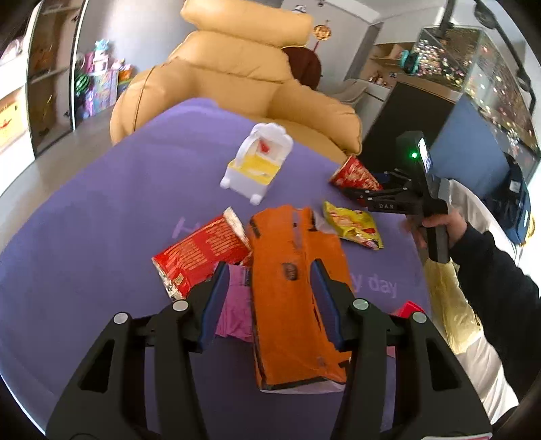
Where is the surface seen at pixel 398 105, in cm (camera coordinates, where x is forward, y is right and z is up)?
(68.0, 56.6, 48.5)

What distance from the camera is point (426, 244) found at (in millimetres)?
262

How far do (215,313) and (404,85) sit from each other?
3.388ft

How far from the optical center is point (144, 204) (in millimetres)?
188

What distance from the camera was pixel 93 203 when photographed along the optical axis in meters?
0.159

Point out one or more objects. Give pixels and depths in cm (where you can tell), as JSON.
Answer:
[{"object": "red snack bag", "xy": [199, 254], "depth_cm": 15.2}, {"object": "gold bag", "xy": [446, 304]}, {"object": "purple tablecloth", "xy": [101, 209], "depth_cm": 16.0}, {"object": "tan armchair", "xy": [243, 75], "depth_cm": 73.8}, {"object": "orange wrapper", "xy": [294, 288], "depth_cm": 13.4}, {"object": "pink wrapper", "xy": [236, 307], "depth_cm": 13.6}]

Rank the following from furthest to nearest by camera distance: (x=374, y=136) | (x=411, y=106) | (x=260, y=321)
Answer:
(x=374, y=136) > (x=411, y=106) > (x=260, y=321)

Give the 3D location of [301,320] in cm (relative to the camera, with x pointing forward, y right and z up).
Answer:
(11.9, 2.1, -6.6)

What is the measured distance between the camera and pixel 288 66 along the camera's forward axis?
32.55 inches

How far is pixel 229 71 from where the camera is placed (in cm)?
70.8

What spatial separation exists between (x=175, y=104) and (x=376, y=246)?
0.499 metres

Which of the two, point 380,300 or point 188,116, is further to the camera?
point 188,116

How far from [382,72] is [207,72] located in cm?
325.2

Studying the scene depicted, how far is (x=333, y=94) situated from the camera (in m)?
2.660

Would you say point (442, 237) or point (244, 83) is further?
point (244, 83)

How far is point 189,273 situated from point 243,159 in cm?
14.7

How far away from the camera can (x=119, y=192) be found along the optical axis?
0.598 ft

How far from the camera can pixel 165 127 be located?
0.295 m
